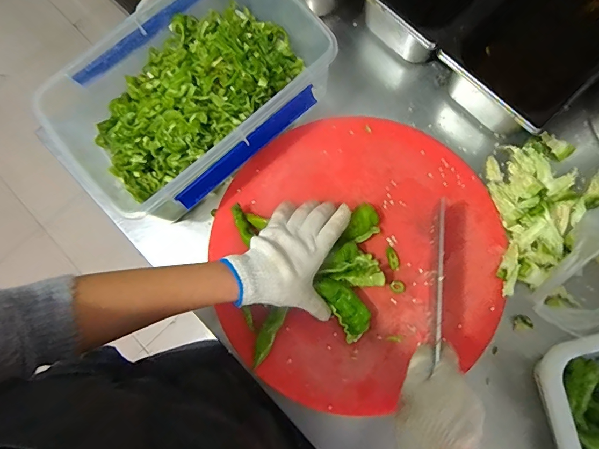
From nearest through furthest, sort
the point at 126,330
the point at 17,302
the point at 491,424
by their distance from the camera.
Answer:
the point at 17,302
the point at 126,330
the point at 491,424

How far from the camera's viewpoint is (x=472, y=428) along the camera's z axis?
1.194ft

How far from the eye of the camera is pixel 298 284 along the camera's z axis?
0.46 m

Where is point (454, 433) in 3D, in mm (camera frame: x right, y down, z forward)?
(147, 197, 358)

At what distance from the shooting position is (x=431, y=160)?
0.55m

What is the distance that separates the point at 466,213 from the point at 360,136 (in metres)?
0.19

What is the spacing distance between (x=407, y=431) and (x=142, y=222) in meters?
0.46

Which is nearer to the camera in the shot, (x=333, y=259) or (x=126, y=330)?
(x=126, y=330)

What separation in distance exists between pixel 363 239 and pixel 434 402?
22.5cm

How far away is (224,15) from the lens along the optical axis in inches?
22.73

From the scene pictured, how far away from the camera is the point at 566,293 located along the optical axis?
508 millimetres

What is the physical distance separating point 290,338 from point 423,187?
28.1cm

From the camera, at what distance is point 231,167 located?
517mm

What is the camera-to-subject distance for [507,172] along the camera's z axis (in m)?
0.55

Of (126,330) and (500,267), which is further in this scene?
(500,267)

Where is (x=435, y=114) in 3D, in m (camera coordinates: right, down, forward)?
(0.211, -0.170, 0.586)

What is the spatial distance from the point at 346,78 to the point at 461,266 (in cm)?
35.6

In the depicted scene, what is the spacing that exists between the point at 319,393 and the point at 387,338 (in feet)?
0.38

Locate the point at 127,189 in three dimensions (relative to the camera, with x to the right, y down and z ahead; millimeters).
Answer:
(-245, -50, 563)

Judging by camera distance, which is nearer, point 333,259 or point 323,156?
point 333,259

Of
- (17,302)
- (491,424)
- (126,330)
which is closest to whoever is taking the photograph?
(17,302)

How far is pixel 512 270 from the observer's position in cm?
49.9

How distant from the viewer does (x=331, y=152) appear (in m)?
0.56
